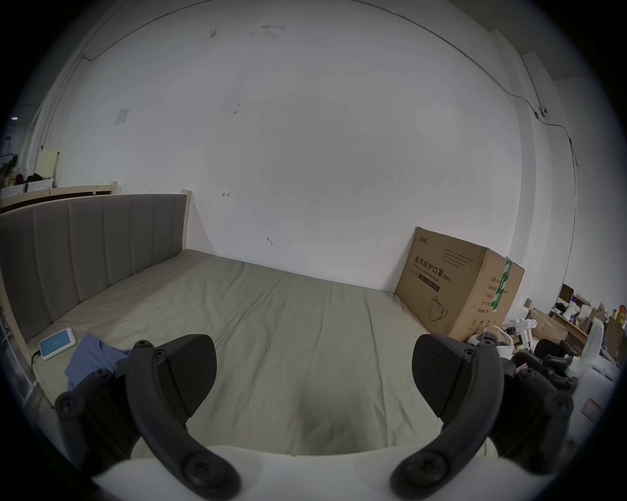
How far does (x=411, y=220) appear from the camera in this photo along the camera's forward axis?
44.77 inches

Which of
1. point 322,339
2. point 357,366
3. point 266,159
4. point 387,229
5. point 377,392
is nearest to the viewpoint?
point 377,392

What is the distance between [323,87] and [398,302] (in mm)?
1468

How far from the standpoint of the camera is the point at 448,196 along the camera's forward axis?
1099mm

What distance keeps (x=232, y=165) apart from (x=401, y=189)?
107.8 cm

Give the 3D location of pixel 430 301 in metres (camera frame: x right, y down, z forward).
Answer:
(0.635, 0.276, 0.862)

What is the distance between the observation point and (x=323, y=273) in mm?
1189

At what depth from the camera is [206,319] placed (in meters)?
0.527

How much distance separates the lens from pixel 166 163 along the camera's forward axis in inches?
36.70

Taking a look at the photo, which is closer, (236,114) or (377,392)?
(377,392)

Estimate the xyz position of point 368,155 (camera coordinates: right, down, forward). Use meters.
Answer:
(0.338, -0.592, 1.019)

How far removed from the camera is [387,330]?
2.424 feet

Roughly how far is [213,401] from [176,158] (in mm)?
1363

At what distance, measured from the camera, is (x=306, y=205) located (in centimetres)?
107.8

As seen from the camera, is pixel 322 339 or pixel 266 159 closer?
pixel 322 339

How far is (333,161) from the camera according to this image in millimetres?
1021

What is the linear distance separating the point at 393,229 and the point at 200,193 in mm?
1272

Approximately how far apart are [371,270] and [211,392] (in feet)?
3.667

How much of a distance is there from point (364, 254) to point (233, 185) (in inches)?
36.64

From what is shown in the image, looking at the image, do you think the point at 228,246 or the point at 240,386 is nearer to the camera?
the point at 240,386

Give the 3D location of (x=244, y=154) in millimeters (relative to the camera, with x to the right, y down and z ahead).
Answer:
(-421, -588, 974)

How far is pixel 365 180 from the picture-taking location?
3.473 feet

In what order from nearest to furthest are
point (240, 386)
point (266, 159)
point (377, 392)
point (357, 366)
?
point (240, 386)
point (377, 392)
point (357, 366)
point (266, 159)
